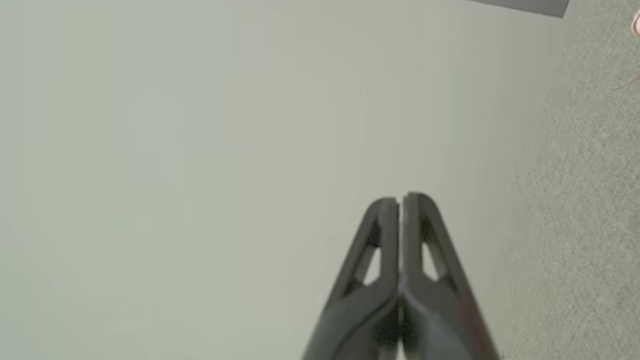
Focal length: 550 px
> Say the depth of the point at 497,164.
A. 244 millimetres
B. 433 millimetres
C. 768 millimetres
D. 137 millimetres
C
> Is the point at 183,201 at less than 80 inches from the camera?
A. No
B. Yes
B
